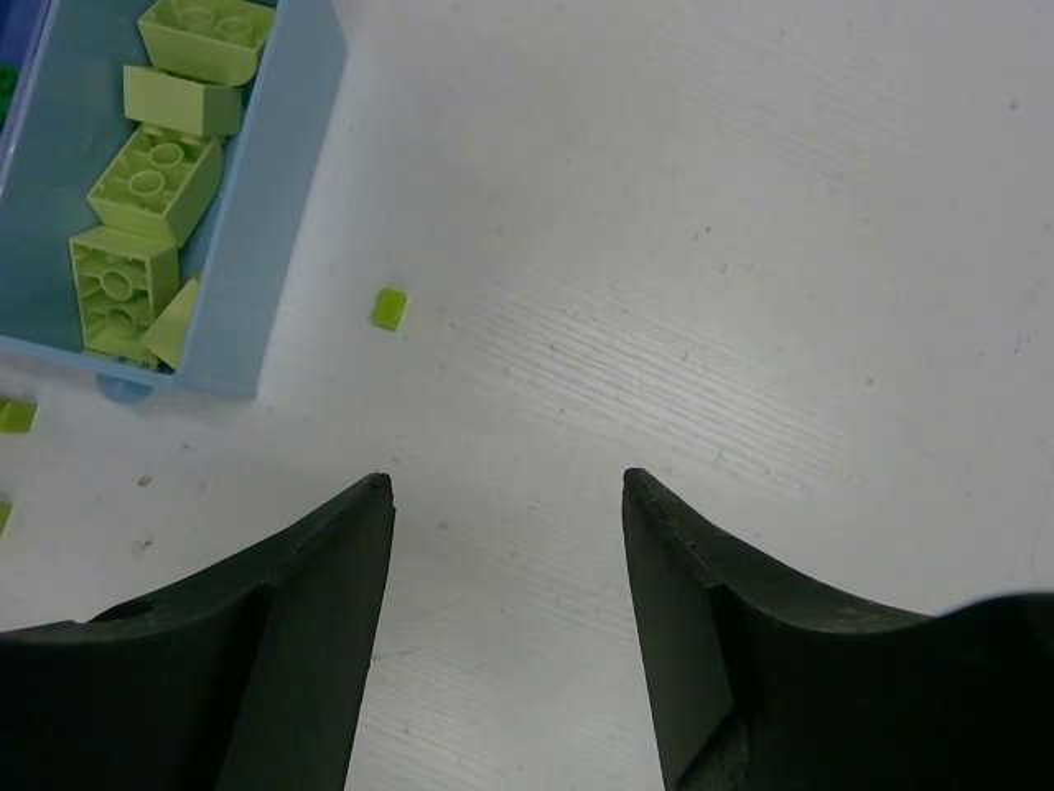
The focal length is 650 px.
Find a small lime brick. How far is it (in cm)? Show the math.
Position in the image: (389, 312)
Edges: (383, 328), (396, 290)
Apparent span = sqrt((396 - 383)**2 + (328 - 290)**2) = 40 px
True span ~ 1.7 cm
Distance from the camera = focal length * true span / apparent span = 650 * 1.7 / 40 = 27.6 cm
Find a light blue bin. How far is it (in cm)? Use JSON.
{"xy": [71, 127], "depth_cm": 23.3}
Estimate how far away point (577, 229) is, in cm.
29.3
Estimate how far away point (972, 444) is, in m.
0.298
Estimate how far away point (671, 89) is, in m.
0.300
